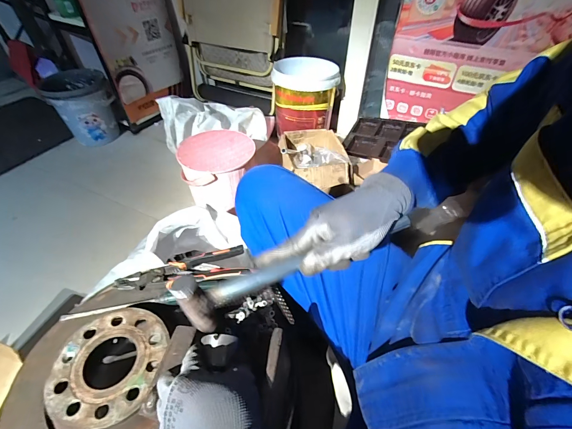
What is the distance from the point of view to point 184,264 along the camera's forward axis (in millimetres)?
514

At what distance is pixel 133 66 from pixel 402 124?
124.2cm

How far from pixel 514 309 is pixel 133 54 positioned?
5.355ft

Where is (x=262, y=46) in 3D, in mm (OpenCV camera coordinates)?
(-101, -730, 1262)

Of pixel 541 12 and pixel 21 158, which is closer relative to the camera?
pixel 541 12

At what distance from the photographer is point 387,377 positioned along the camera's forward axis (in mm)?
262

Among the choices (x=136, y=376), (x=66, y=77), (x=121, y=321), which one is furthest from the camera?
(x=66, y=77)

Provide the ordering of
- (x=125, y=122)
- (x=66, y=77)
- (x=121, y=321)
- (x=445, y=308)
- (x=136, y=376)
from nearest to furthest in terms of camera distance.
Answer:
(x=445, y=308) < (x=136, y=376) < (x=121, y=321) < (x=66, y=77) < (x=125, y=122)

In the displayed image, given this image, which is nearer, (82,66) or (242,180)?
(242,180)

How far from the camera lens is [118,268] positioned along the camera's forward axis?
806 millimetres

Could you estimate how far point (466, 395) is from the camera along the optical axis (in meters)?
0.204

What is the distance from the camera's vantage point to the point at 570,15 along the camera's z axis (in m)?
0.730

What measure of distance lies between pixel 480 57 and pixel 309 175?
2.146ft

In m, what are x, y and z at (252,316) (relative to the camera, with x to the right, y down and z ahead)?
(-0.052, 0.161, 0.453)

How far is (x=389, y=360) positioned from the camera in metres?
0.265

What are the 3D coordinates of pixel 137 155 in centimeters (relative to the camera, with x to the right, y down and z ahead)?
(-68.2, -27.1, 134.1)

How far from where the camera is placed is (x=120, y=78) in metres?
1.332

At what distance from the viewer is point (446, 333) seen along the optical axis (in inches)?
9.97

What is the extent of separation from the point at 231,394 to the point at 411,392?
0.507ft

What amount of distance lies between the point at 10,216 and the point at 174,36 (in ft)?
3.521

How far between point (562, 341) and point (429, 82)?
1136 millimetres

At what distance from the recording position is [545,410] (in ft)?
0.446

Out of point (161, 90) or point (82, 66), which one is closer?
point (82, 66)
